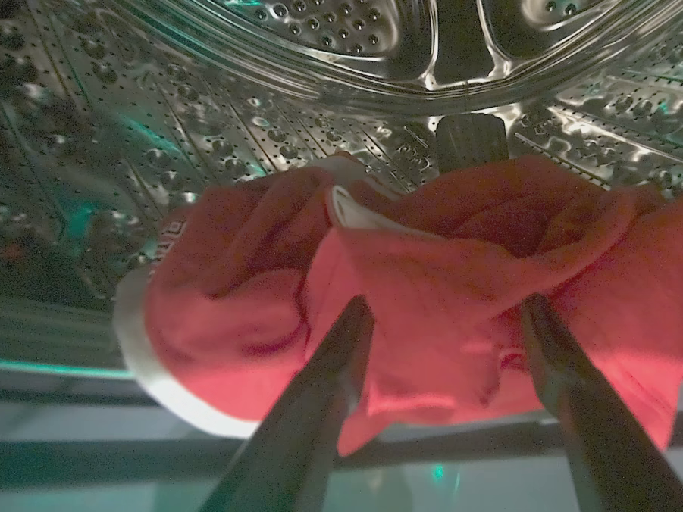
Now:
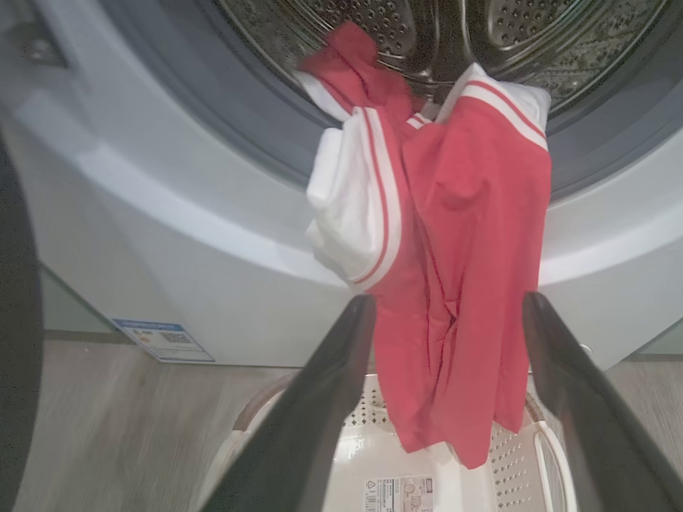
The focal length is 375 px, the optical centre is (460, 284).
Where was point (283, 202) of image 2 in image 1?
out of view
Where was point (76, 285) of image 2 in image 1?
out of view
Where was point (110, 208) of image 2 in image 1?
out of view
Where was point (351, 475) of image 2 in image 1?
out of view
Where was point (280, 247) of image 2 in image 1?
out of view
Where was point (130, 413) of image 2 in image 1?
out of view
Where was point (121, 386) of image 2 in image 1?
out of view
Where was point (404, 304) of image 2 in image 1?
out of view
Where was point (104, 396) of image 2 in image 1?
out of view
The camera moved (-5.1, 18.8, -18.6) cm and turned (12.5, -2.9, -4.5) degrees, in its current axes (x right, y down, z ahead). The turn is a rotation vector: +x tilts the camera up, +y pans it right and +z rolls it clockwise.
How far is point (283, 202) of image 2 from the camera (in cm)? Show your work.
Match in image 1: out of view, so can't triangulate
Depth ≈ 27.6 cm
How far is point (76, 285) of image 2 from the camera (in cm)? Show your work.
Match in image 1: out of view, so can't triangulate
Depth ≈ 33.1 cm
